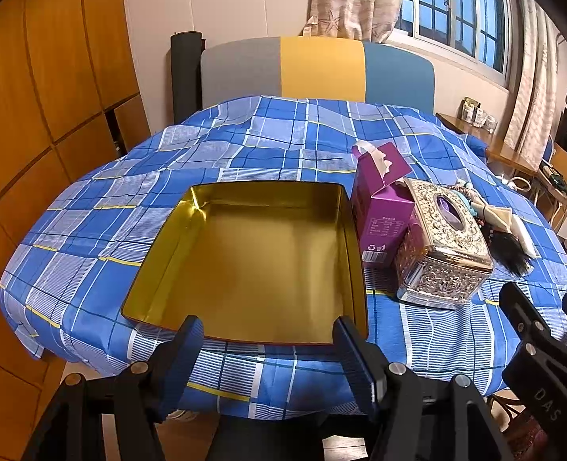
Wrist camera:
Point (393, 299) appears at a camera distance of 0.295 m.
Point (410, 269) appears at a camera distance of 0.260 m.
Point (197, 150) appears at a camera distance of 0.668 m.
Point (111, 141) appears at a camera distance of 1.001 m.
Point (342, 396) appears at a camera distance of 0.216 m.
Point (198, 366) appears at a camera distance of 0.241 m.
